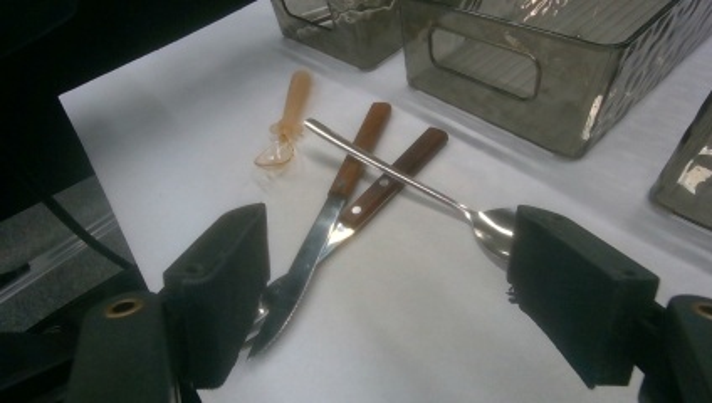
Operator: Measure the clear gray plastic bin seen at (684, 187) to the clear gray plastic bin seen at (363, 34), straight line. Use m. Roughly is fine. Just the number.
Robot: 0.25
